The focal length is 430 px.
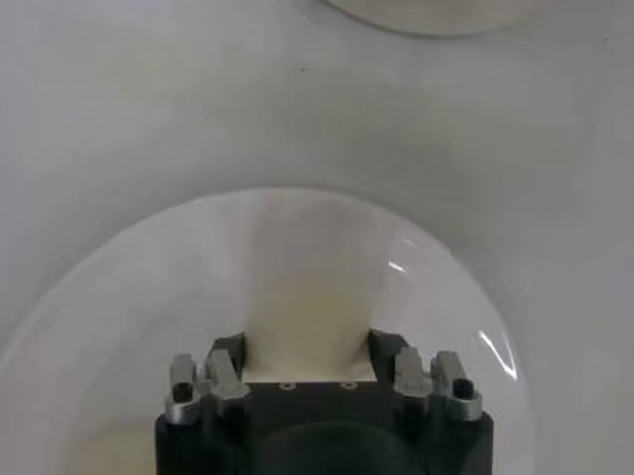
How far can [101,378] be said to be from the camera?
0.21 metres

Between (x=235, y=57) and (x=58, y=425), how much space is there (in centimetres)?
22.0

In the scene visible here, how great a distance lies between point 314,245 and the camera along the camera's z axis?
23.7 centimetres

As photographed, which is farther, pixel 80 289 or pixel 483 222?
pixel 483 222

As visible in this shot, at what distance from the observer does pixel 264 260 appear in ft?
0.76

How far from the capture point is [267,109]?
24.9 cm

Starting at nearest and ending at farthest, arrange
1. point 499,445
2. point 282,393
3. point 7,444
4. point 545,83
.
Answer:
point 282,393, point 7,444, point 499,445, point 545,83

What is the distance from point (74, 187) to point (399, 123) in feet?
0.64

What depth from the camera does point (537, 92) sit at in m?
0.30

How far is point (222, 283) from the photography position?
0.23m

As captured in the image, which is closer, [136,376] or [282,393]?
[282,393]

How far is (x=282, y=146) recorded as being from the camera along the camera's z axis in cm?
25.0

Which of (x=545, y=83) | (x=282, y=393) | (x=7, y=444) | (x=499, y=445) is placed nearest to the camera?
(x=282, y=393)

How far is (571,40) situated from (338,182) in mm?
200

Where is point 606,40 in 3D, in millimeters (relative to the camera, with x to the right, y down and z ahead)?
(205, -140, 317)

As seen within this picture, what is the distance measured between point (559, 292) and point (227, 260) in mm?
229

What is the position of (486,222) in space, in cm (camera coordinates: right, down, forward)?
(11.0, -1.0, 28.7)

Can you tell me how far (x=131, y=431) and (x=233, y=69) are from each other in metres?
0.21

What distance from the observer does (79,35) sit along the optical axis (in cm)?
22.1

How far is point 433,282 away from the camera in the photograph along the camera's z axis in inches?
10.04

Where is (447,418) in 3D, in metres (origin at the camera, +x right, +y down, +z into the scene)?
(0.045, 0.064, 0.151)

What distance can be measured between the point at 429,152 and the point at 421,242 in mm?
64
